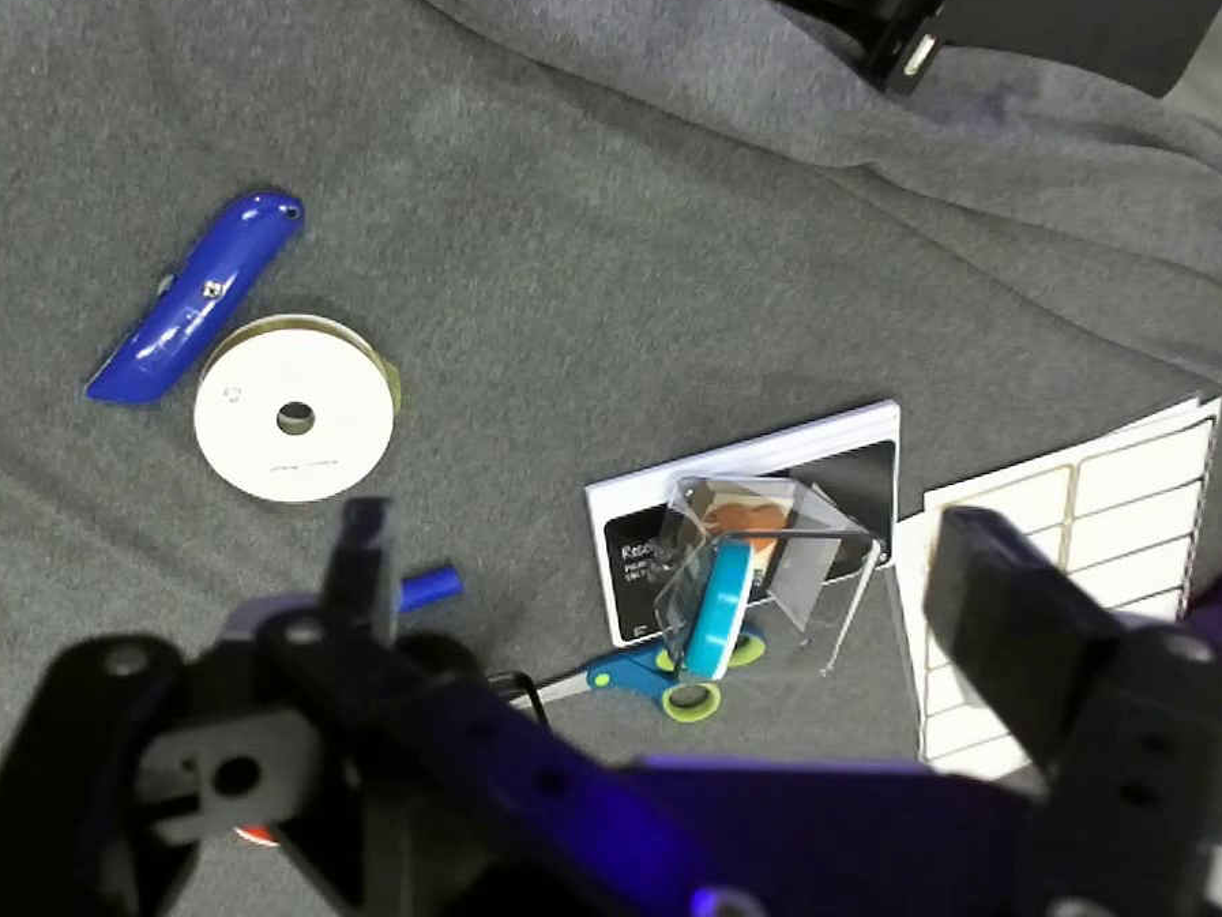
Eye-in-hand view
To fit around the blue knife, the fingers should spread 3.2 cm.
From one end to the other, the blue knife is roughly 13.6 cm.
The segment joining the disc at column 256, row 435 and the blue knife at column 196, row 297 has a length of 7.8 cm.
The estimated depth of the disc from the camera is 52.0 cm.
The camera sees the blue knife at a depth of 48.5 cm.
